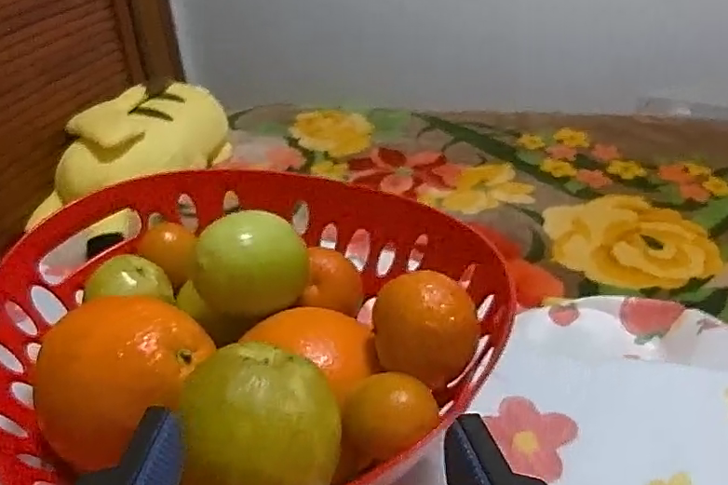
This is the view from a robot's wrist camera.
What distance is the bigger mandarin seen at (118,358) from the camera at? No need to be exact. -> approx. 0.20 meters
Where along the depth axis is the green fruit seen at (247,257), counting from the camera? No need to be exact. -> approx. 0.24 meters
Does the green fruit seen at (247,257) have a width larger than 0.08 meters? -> no
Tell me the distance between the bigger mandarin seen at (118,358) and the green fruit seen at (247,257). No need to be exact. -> approx. 0.07 meters
